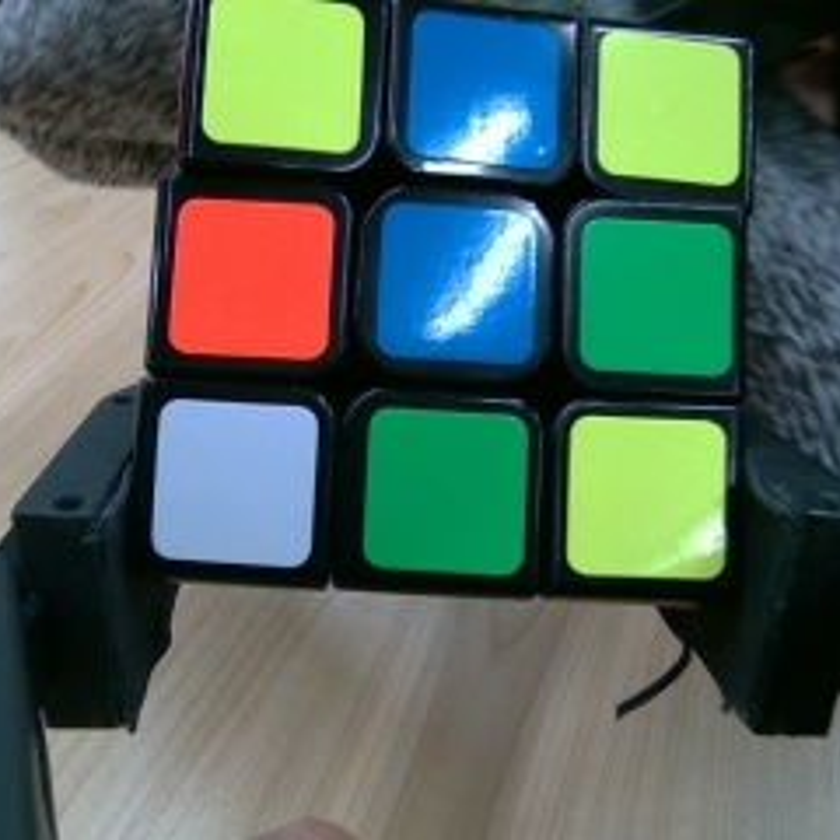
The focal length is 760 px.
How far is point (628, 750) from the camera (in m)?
0.17
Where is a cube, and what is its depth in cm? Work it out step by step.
Position in the image: (453, 292)
Endpoints: (365, 287), (551, 287)
Span in pixels = 551 - 365 = 186 px
Real span ≈ 2.0 cm
Distance = focal length · real span / span in pixels = 760 · 2.0 / 186 = 8.2 cm
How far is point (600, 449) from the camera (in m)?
0.08
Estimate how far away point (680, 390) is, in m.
0.08
